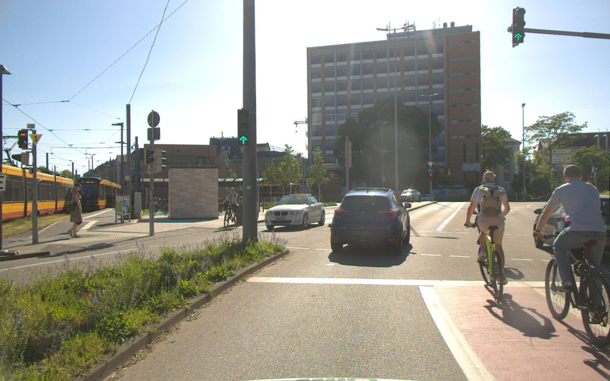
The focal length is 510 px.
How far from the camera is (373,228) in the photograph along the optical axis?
1221 cm

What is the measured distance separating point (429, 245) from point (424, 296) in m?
7.07

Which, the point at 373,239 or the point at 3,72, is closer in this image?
the point at 373,239

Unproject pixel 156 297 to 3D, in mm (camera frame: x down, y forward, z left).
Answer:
(1278, 6245, 1871)

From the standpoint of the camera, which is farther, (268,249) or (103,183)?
(103,183)

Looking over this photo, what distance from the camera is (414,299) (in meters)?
7.43

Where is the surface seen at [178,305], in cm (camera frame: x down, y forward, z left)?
(138, 631, 161)

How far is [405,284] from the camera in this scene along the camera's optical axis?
8581mm

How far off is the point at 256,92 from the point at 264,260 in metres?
3.99

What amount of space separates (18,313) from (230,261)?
4553 millimetres

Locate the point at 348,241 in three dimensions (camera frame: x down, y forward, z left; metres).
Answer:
(1.21, 12.16, -0.91)

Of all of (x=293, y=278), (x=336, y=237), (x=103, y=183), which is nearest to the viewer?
(x=293, y=278)

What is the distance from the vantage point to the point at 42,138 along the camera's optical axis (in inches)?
652

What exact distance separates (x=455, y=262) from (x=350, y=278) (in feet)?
11.0

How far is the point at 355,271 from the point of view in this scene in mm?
9910

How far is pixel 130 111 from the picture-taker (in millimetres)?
34037

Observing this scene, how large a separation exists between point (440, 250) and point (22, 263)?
1015 cm

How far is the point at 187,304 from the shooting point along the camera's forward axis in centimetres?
646

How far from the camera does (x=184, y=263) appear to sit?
888 centimetres

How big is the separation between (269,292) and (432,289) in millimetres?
2610

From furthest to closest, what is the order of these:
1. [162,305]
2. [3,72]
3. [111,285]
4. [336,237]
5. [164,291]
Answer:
[3,72], [336,237], [111,285], [164,291], [162,305]

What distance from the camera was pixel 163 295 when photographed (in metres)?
6.64

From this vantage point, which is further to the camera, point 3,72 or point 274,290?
point 3,72
